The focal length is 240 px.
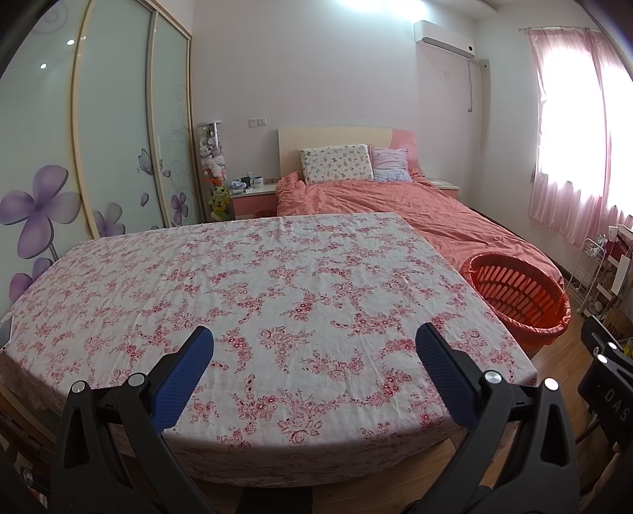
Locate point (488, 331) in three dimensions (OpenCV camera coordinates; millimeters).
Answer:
(246, 104, 273)

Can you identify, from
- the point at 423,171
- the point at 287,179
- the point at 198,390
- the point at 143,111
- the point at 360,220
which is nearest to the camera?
the point at 198,390

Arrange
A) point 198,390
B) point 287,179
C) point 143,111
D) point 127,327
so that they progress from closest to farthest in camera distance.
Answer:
point 198,390 < point 127,327 < point 143,111 < point 287,179

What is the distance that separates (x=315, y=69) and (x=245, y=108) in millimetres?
816

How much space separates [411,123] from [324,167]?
4.044ft

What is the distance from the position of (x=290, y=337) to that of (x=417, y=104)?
2912mm

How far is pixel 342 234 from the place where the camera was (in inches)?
22.14

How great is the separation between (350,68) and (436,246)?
2126 mm

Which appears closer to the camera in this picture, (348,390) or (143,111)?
(348,390)

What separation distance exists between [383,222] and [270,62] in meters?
2.312

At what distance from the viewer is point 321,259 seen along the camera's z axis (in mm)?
460

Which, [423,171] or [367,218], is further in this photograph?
[423,171]

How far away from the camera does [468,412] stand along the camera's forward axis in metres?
0.059

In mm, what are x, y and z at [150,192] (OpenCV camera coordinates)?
(-1155, -463, 1386)

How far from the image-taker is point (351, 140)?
2.253 m

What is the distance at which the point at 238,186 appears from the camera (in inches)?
83.98

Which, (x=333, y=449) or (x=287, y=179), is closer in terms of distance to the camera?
(x=333, y=449)

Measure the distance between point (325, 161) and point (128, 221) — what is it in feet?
5.654

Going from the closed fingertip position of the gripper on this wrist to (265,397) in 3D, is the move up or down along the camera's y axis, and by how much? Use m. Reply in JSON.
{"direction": "down", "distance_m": 0.108}

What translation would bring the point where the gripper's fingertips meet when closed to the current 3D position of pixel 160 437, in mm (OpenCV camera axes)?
(-42, 15, -88)

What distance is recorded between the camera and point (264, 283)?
0.397 metres

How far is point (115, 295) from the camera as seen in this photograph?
352 millimetres

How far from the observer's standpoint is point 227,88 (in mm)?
1897

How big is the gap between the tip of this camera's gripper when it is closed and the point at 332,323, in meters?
0.193

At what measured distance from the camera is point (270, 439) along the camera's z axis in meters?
0.175

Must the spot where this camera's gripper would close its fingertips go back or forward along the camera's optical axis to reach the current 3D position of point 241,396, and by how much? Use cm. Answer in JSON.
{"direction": "forward", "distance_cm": 8.5}

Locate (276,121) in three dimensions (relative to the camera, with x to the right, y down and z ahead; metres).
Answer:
(-0.388, -1.366, 2.148)
